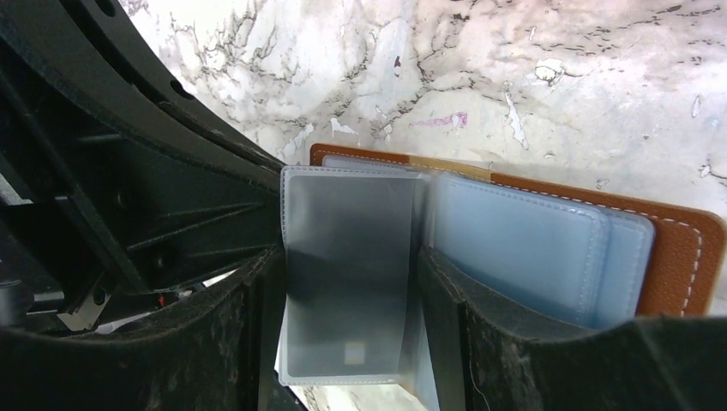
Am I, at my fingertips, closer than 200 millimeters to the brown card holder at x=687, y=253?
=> Yep
